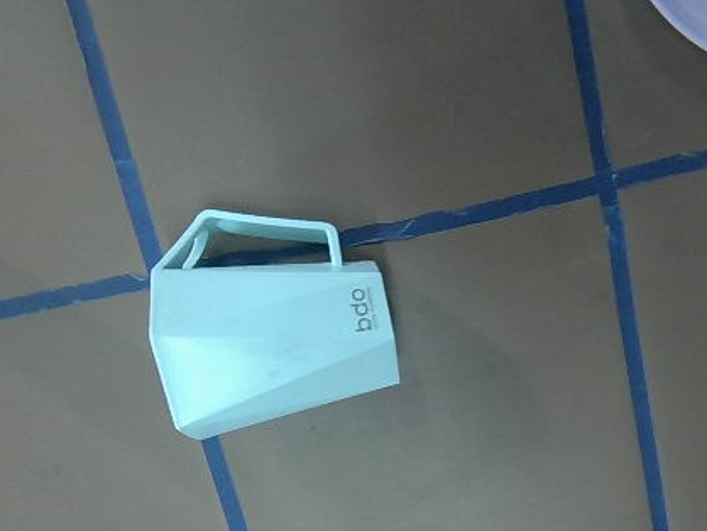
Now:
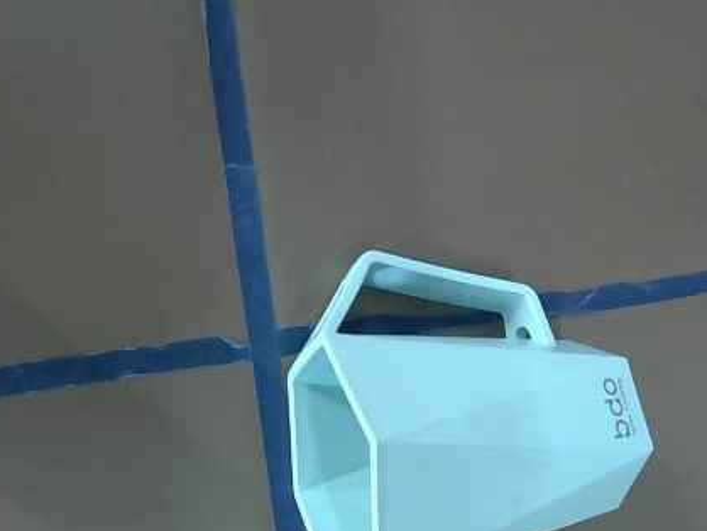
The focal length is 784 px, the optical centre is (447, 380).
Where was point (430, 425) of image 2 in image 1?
[200, 325]
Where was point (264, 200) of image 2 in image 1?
[145, 182]
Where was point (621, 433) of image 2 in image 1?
[363, 328]
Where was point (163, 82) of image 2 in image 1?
[70, 115]
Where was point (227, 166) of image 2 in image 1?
[115, 163]
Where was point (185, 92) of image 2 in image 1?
[84, 119]
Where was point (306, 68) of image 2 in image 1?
[160, 89]
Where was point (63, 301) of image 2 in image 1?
[33, 259]
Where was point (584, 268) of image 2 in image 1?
[400, 203]
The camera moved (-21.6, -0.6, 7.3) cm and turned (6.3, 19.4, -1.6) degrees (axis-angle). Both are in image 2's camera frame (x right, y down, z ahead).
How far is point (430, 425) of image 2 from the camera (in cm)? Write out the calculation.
Match in image 1: (200, 325)
Lens distortion: small
Without the rotation = (200, 325) rotated by (-6.3, -19.4, 1.6) degrees = (-140, 398)
Disparity in x = -140 − 430 = -570 px
Pixels from centre = -140 − 447 = -587 px
Depth = (focal length × move right − pixels from centre × move ahead) / disparity = (784 × (-21.6) − (-587) × 7.3) / (-570) = (-16934.4 − (-4285.1)) / (-570) = -12649.3 / (-570) = 22.2 cm
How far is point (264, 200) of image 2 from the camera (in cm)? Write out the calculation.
Match in image 1: (145, 182)
Lens distortion: small
Without the rotation = (145, 182) rotated by (-6.3, -19.4, 1.6) degrees = (-202, 225)
Disparity in x = -202 − 264 = -466 px
Pixels from centre = -202 − 447 = -649 px
Depth = (focal length × move right − pixels from centre × move ahead) / disparity = (784 × (-21.6) − (-649) × 7.3) / (-466) = (-16934.4 − (-4737.7)) / (-466) = -12196.7 / (-466) = 26.2 cm
